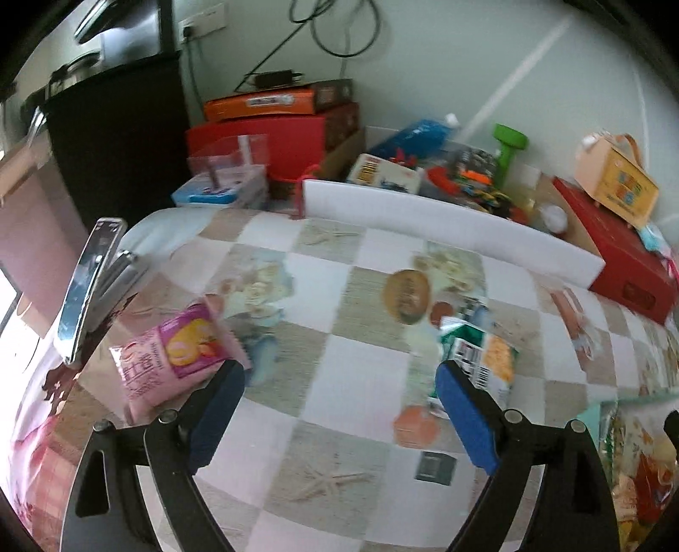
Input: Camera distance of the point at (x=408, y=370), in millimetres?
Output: 170 mm
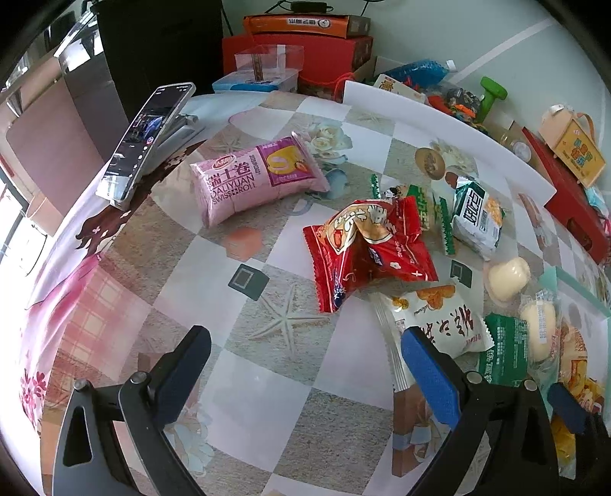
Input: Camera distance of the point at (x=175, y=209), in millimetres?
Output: 165 mm
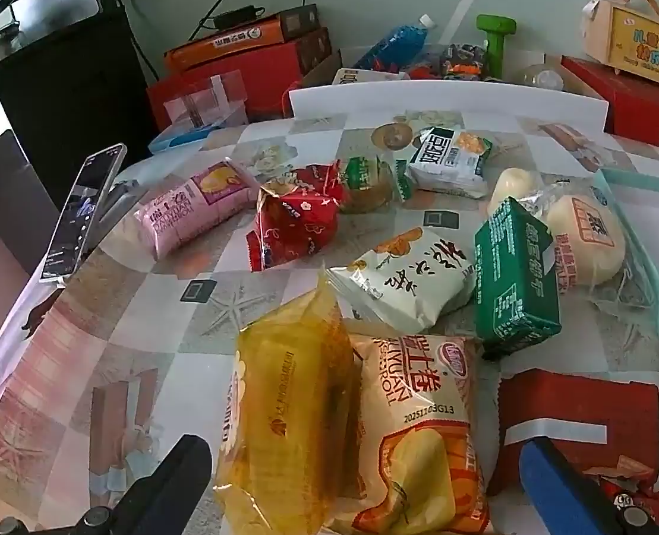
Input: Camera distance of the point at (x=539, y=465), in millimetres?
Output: 78 mm
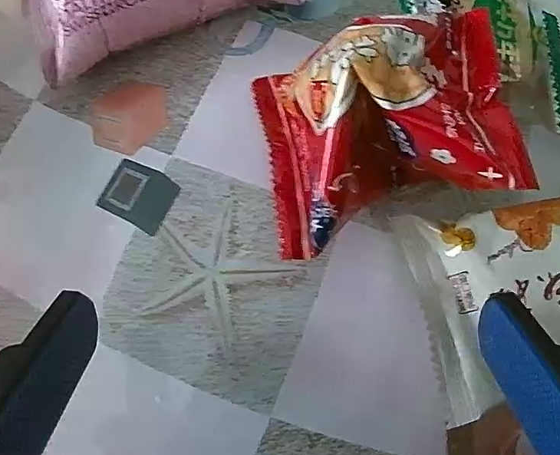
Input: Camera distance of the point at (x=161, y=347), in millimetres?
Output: 137 mm
